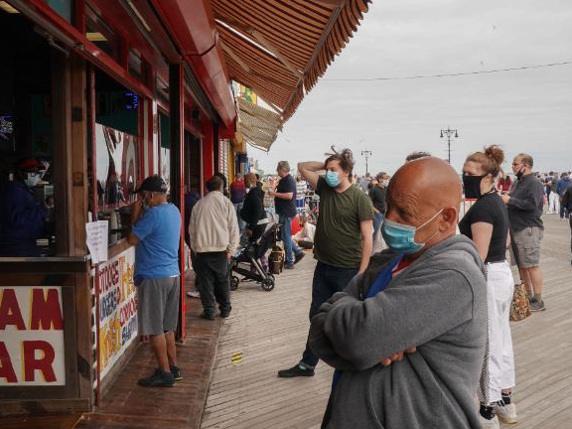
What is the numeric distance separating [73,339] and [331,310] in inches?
109

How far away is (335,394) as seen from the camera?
1779 millimetres

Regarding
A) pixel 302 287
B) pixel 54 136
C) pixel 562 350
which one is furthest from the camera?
pixel 302 287

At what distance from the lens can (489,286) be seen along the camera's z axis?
13.5 ft

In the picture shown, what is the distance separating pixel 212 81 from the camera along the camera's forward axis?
6941 millimetres

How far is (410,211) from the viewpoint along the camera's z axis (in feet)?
5.58

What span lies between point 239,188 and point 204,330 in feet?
19.4

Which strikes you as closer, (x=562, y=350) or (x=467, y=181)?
(x=467, y=181)

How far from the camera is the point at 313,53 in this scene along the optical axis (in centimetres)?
579

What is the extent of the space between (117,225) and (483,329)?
436cm

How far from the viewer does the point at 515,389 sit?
4.82 metres

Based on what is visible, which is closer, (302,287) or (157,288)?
(157,288)

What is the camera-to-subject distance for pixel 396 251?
5.74ft

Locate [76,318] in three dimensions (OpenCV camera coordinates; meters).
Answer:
(-1.41, 0.70, 3.88)

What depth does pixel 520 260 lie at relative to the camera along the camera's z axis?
7570mm

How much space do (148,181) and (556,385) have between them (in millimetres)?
3677

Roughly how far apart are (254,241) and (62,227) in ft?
16.9

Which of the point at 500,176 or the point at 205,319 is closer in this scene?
the point at 500,176

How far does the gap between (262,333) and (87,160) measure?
122 inches

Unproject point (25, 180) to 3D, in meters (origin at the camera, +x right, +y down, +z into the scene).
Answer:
(-2.19, -0.29, 4.82)

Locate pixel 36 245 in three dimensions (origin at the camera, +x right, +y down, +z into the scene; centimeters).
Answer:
(-212, 27, 488)

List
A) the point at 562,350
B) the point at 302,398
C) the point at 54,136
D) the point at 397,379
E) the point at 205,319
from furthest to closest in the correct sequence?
1. the point at 205,319
2. the point at 562,350
3. the point at 302,398
4. the point at 54,136
5. the point at 397,379

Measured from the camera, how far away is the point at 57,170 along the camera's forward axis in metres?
3.85
